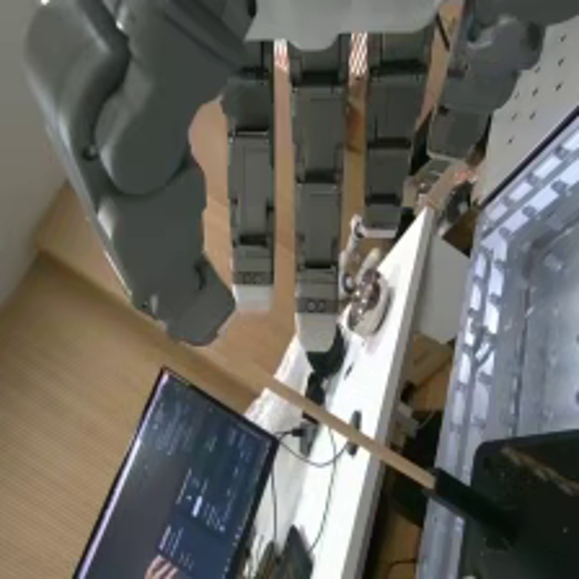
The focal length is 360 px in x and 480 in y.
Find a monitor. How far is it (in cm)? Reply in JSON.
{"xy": [184, 500], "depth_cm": 82.3}
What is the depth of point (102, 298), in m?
2.68
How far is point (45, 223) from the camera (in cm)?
249.4
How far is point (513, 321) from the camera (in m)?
0.25
